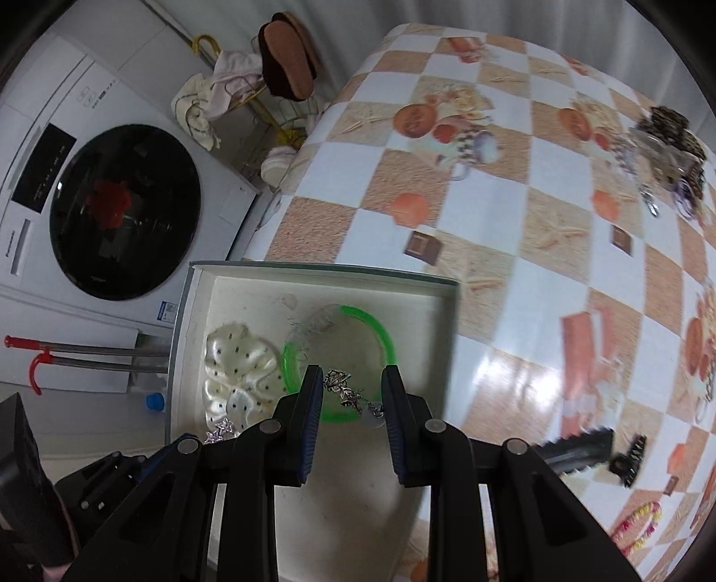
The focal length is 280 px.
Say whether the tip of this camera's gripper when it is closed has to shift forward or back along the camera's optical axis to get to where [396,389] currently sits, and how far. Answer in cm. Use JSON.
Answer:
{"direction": "back", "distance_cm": 3.2}

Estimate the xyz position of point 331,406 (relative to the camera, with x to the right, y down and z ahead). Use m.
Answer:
(-0.013, 0.067, 0.174)

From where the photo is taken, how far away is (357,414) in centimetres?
17.1

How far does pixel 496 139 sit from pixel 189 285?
294 mm

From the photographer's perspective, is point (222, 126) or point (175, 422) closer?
point (175, 422)

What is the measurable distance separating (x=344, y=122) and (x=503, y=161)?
155mm

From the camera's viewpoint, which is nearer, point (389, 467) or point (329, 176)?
point (389, 467)

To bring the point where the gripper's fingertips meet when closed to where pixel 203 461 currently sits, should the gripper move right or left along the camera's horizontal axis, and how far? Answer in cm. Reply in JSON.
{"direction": "left", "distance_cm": 4.5}

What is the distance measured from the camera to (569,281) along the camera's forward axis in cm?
14.8

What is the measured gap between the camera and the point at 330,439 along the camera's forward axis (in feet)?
0.569

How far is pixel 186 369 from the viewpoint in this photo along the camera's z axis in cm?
20.7

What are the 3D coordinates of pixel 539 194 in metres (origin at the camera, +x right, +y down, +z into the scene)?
(0.147, -0.087, 0.165)

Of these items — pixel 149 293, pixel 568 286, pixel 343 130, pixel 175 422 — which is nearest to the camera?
pixel 568 286

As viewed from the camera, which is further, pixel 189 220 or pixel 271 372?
pixel 189 220

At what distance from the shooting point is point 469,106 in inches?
7.71

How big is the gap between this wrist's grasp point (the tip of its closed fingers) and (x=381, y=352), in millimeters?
50

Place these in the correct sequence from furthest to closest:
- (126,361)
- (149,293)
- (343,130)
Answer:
1. (149,293)
2. (126,361)
3. (343,130)

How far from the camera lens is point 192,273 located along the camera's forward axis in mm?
206

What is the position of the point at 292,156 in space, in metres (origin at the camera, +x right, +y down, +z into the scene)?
(-0.169, -0.430, 0.704)

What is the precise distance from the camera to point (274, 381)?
184 millimetres

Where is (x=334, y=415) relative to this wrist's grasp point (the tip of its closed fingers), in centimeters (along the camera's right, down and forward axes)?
(-1.2, 3.4, 3.9)

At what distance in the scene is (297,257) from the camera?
21.3 cm

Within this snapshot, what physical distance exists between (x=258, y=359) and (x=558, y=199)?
0.863 ft

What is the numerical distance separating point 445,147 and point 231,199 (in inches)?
33.96

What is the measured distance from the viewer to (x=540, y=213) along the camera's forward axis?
0.534 ft

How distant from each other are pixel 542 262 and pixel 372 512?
21.3cm

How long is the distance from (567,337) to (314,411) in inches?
6.58
